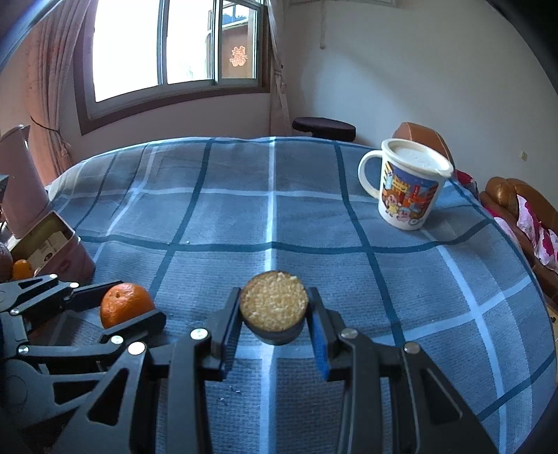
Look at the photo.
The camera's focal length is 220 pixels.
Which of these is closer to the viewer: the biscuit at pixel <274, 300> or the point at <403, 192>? The biscuit at pixel <274, 300>
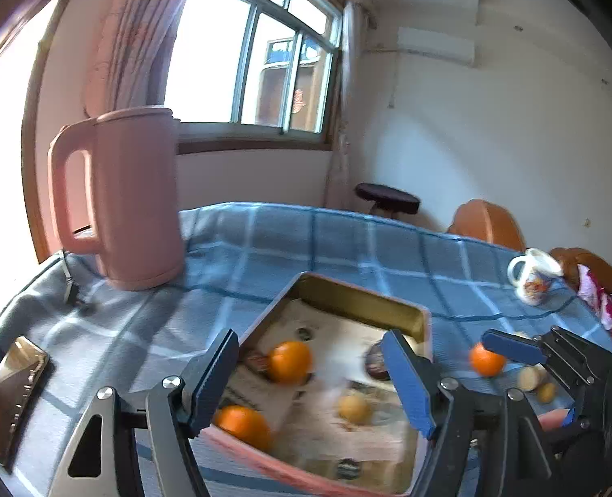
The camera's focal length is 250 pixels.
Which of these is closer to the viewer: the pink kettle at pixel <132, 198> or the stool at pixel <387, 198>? The pink kettle
